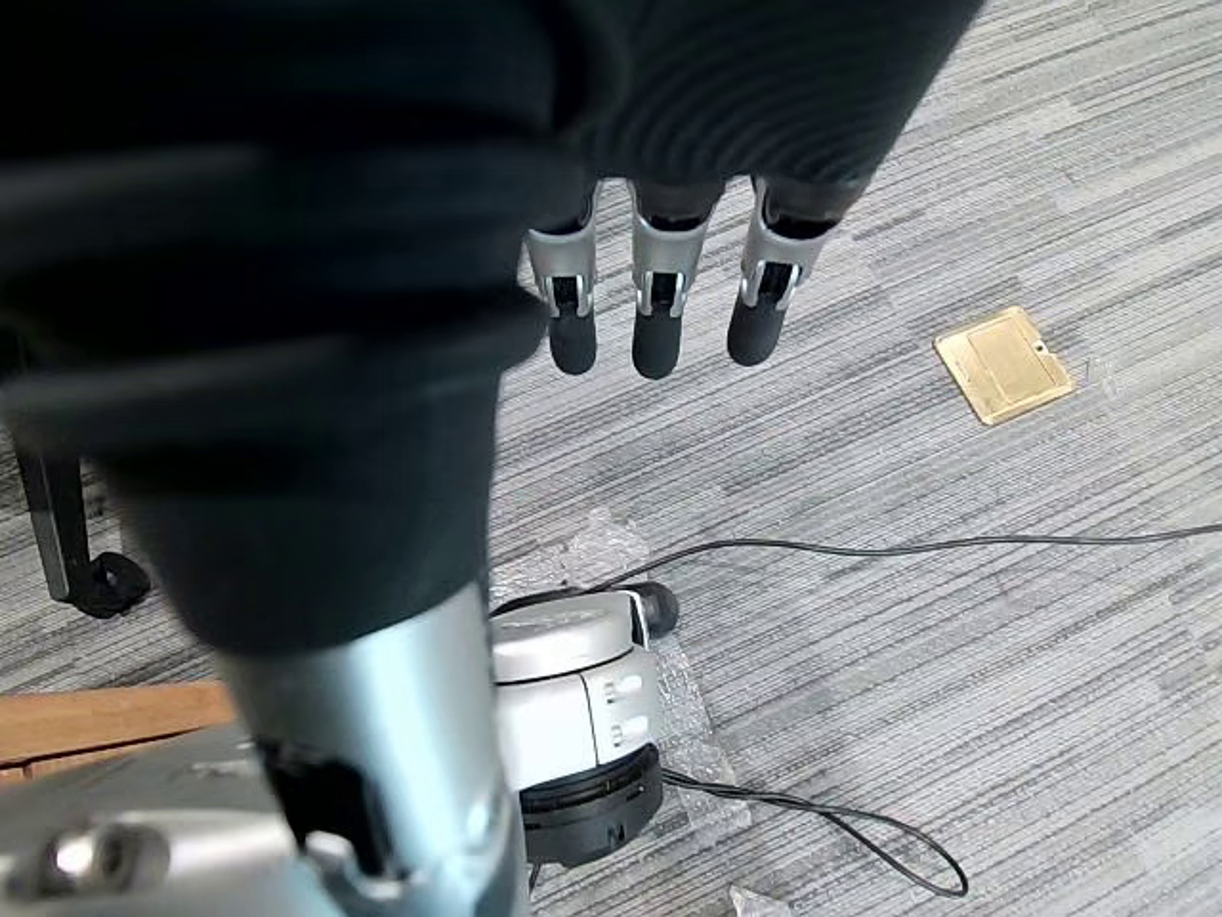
### Can you tell how far the brass floor plate seen at [1005, 363] is from the camera? Answer in mm. Roughly is fine. Say it as you would aloud.
Seven hundred three millimetres.

### The brass floor plate seen at [1005, 363] — how wide is it in reality? Answer in mm. Roughly is fine. Say it as you would aloud.
One hundred twenty-four millimetres.

